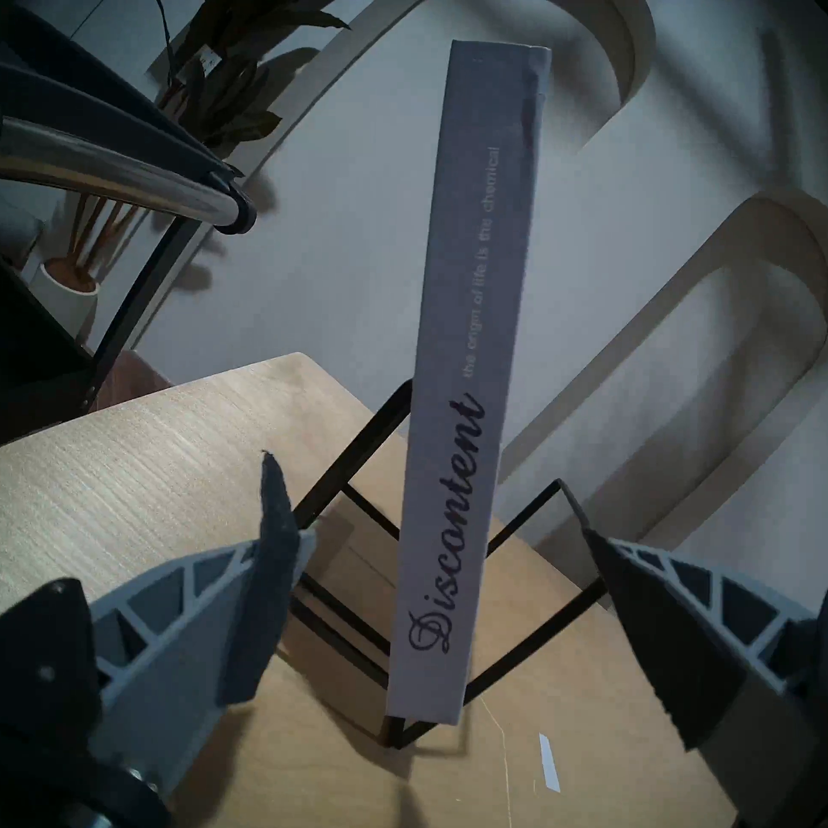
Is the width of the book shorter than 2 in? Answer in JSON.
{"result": true}
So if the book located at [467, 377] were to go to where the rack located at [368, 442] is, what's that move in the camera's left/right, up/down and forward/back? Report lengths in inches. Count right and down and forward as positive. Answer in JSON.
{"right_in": -1.5, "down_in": 0.8, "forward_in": 1.5}
